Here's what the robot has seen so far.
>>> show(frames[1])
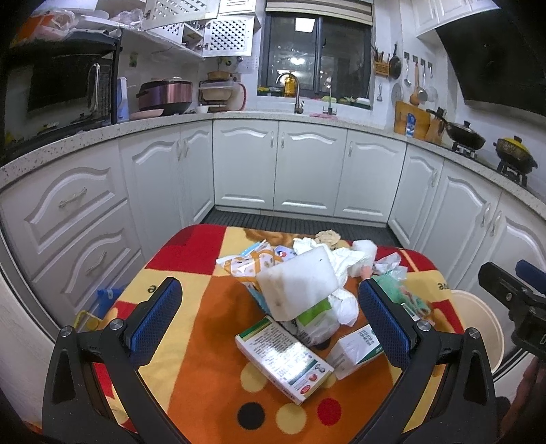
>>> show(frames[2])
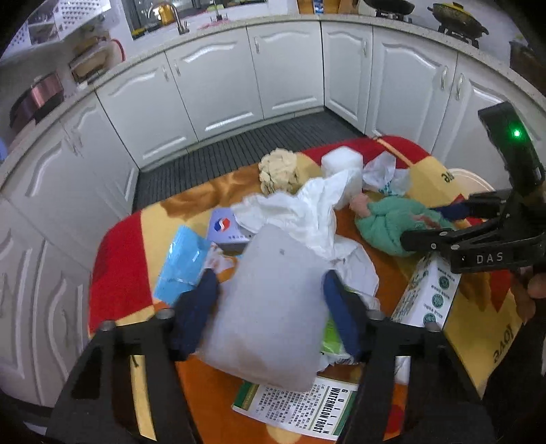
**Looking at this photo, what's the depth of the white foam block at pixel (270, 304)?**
9.4 cm.

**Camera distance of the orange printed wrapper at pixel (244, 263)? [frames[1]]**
22.6 cm.

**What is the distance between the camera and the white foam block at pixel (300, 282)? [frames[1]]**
20.4 cm.

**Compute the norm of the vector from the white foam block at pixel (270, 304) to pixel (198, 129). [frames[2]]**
132.7 cm.

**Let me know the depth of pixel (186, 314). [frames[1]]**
24.9 cm.

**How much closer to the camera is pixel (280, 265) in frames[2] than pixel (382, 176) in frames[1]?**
121.0 cm.

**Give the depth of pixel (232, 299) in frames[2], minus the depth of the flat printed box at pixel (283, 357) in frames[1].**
-9.2 cm.

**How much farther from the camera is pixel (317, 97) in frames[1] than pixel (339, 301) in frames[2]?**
159.9 cm.

